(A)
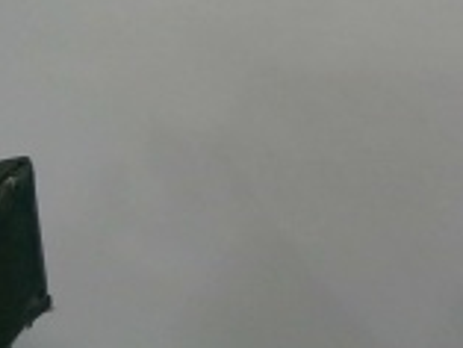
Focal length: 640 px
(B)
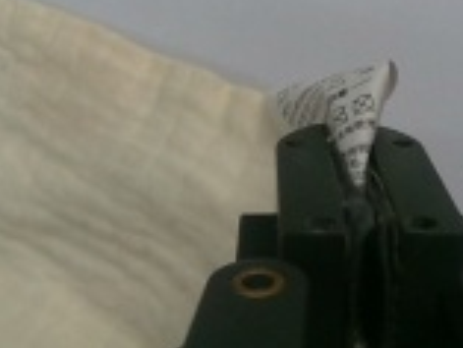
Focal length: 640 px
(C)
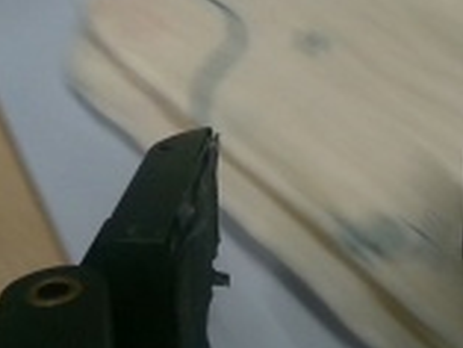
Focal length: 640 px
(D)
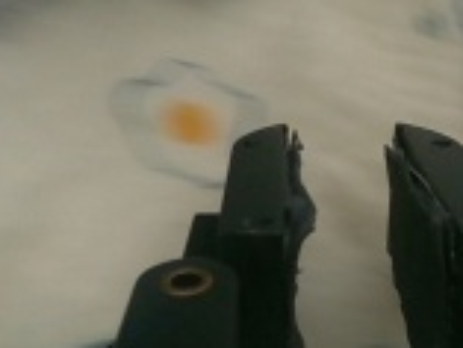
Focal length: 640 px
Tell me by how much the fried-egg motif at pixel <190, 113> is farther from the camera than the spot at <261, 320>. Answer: 4.6 centimeters
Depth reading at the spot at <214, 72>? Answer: 12.5 centimeters
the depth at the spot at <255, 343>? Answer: 7.4 centimeters
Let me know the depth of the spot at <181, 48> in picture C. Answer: 15.4 centimeters
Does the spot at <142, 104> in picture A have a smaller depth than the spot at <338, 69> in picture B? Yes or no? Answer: Yes
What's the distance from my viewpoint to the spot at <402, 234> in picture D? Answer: 8.8 centimeters
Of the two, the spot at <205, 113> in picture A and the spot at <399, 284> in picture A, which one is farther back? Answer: The spot at <205, 113> in picture A
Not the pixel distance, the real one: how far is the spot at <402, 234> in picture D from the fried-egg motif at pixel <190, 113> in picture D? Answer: 4.8 centimeters
